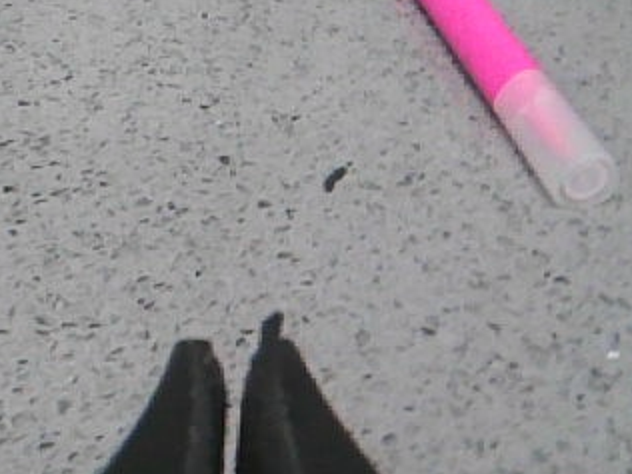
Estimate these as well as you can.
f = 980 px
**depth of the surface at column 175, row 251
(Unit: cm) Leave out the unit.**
20.3

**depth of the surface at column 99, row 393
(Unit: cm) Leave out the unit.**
17.4

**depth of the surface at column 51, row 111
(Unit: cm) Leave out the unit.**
23.6

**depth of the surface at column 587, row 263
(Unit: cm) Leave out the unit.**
21.5

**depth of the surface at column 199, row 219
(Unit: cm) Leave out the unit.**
21.1

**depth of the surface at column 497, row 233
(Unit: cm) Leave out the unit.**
21.9

